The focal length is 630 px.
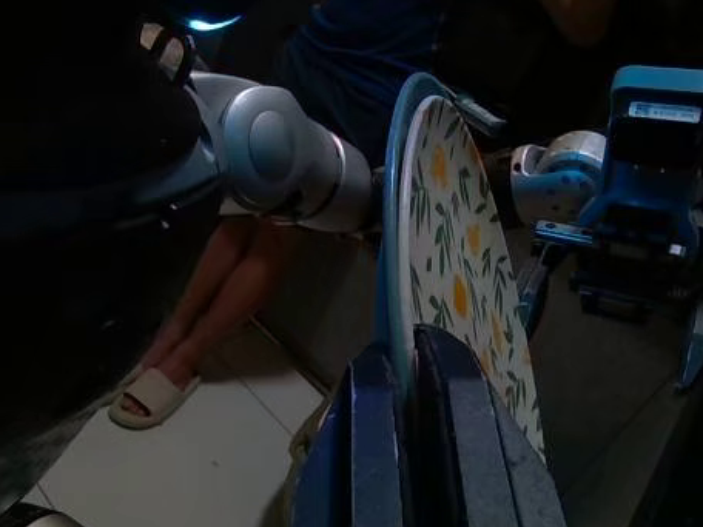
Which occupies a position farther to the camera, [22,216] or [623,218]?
[623,218]

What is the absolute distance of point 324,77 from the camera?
1.15 m

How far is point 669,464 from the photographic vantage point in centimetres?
60.4

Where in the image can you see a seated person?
(373, 73)

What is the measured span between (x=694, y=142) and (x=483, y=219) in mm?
149

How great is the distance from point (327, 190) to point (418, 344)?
327 millimetres

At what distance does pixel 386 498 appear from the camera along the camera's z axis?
0.228ft

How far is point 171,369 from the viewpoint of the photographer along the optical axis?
4.700ft

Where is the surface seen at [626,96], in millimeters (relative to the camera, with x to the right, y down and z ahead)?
(137, -83, 306)

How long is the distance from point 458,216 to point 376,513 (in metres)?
0.14

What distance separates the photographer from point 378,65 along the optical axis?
3.620 ft

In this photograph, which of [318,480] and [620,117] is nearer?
[318,480]

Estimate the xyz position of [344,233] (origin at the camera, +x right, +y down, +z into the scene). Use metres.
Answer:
(-0.006, -0.024, 0.493)

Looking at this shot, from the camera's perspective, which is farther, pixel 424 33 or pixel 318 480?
pixel 424 33

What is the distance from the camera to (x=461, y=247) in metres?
0.19

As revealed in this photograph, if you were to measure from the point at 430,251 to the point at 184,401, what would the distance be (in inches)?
55.99

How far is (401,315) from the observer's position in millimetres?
102

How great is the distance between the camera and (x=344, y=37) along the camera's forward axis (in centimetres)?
111.1
